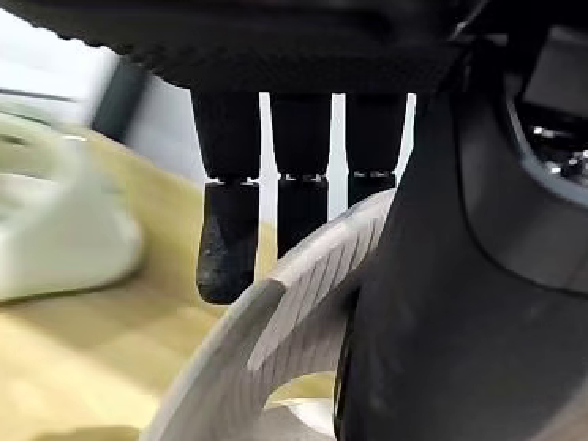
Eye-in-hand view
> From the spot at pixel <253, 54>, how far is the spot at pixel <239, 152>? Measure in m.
0.072 meters.
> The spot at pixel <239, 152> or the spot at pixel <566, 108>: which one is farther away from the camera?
The spot at pixel <239, 152>.
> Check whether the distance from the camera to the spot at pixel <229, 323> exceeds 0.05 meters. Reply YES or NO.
YES.
